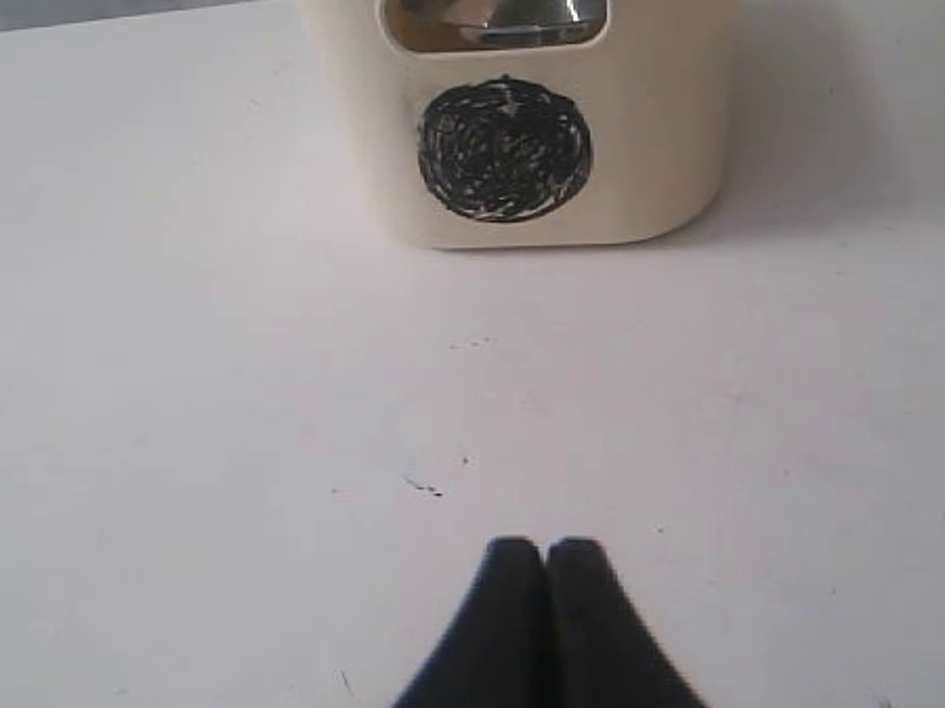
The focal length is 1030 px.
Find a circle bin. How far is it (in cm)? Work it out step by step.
Position in the image: (521, 57)
Edges: (318, 64), (729, 64)
Size in pixels = 729 - 318 = 411 px
Real size ≈ 15.5 cm
Depth = focal length * real size / size in pixels = 1030 * 15.5 / 411 = 38.8 cm
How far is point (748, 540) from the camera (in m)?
0.30
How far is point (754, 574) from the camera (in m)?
0.29
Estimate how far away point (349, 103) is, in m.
0.39
